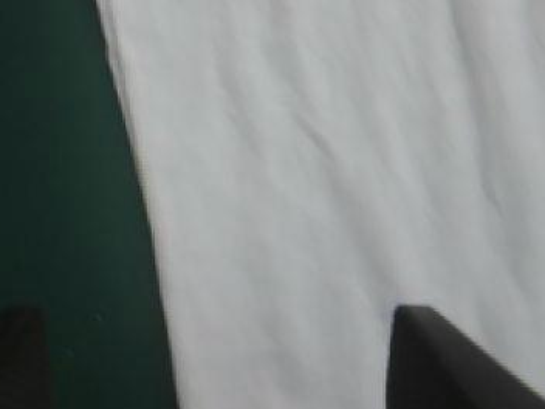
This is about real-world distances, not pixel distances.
Please determine how far apart the spot at 517,388 and the spot at 85,53 are.

It's about 19.6 centimetres.

Which has the larger distance to the camera, the spot at 517,388 or the spot at 85,53?

The spot at 85,53 is the more distant one.

what is distance of the spot at 133,315 to the camera

Estimated at 23.7 centimetres.

Roughly how far is the spot at 8,147 from the spot at 200,395 in the actual scene?

That's roughly 10.0 centimetres.

Depth of the spot at 200,395 from the viewer?

The spot at 200,395 sits about 23.1 centimetres away.

How far does the spot at 11,33 lie from the point of view of this shot?

Around 25.1 centimetres.

Please report the distance between the lens and the spot at 147,354.

23.5 centimetres from the camera.

is the camera less than 20 centimetres away from the spot at 8,147
Answer yes or no.

No

